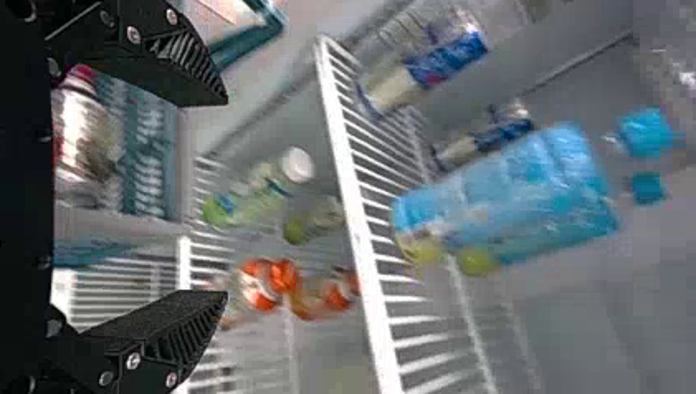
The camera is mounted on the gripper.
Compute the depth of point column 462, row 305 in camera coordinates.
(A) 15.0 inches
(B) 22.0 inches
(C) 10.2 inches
(A) 15.0 inches
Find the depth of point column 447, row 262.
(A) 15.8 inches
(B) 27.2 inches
(A) 15.8 inches
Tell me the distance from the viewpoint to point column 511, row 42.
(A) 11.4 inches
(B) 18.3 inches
(B) 18.3 inches
